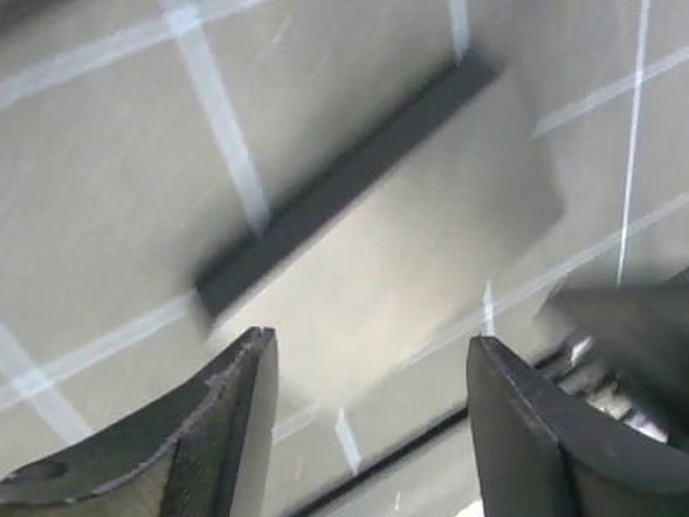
1. I want to know how far pixel 436,448 is from pixel 662,427. Use inches. A rough figure will do.
8 inches.
2. If I'm looking through this camera, how far away is pixel 511,165? Use inches. A rough figure will do.
12 inches.
3. Find the real distance, not the image one, between pixel 466,318 and pixel 375,407. Use inches. A rough figure will do.
3 inches.
4. pixel 375,407 further from lens than pixel 558,113
Yes.
5. So is pixel 662,427 further from the camera than 4 inches, would you say?
Yes.
6. Along the viewing direction, how far away is pixel 119,174? Use inches. A rough figure will do.
10 inches.
7. how far apart pixel 558,113 and pixel 511,165
Use inches. A rough figure will do.
2 inches.
8. What distance separates pixel 466,318 from the camera? Use inches. A rough figure will do.
15 inches.
